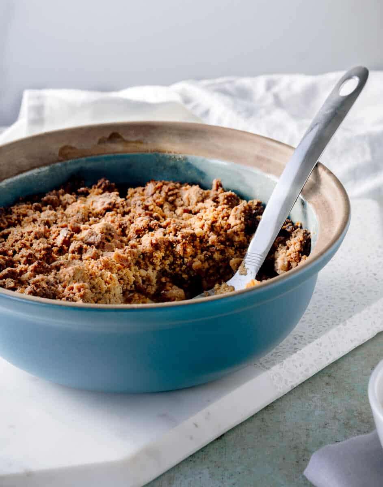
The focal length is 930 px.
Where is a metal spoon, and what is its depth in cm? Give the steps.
Pixel: (297, 173)
Endpoints: (213, 294), (360, 66)
Size in the image = √((360 − 213)² + (294 − 66)²) = 271 px
True size ≈ 19.0 cm
Distance = focal length × true size ÷ size in the image = 930 × 19.0 ÷ 271 = 65.2 cm
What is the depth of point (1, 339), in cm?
57.6
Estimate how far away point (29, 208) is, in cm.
68.7
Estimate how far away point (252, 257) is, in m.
0.65
